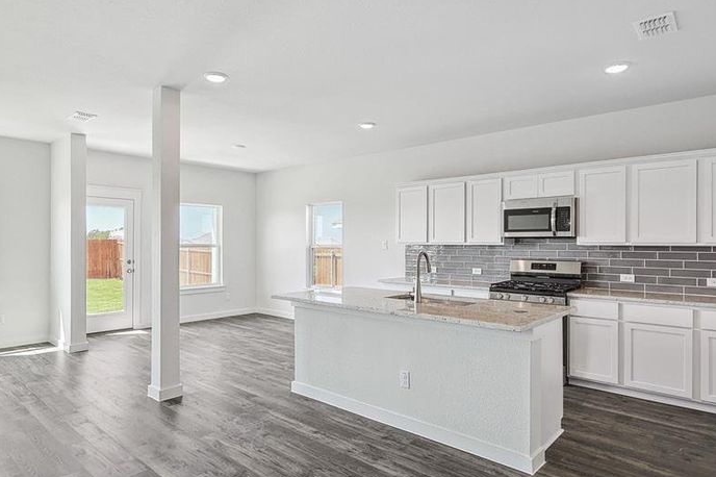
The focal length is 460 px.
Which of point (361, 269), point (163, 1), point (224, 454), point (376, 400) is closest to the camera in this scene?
point (163, 1)

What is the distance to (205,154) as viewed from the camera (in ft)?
22.0

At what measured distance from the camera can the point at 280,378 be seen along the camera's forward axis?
4486mm

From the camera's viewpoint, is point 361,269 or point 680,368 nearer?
point 680,368

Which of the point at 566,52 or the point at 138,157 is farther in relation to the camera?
the point at 138,157

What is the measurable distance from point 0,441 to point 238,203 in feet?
18.1

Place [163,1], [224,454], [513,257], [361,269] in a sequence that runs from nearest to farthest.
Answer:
[163,1] < [224,454] < [513,257] < [361,269]

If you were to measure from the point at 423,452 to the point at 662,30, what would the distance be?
2.95 m

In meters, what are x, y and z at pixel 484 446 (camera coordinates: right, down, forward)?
(0.78, 1.29, 2.87)

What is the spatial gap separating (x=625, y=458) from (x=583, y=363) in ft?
4.67

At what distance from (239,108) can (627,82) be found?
3.36 m

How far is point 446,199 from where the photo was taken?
215 inches

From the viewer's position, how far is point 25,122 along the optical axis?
4.92 meters

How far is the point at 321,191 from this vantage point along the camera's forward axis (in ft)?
24.3

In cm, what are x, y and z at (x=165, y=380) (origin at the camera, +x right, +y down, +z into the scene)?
(-163, 120, 387)

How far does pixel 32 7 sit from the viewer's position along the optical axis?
2486 millimetres

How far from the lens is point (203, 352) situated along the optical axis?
5.49m

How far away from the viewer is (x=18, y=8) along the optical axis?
2.50 meters

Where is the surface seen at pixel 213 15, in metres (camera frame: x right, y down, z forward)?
(-0.82, -1.26, 2.61)

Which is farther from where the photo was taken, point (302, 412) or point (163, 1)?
point (302, 412)

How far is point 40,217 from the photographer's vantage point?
5.92 m

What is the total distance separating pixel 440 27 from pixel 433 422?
253 centimetres

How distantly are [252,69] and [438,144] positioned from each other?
123 inches
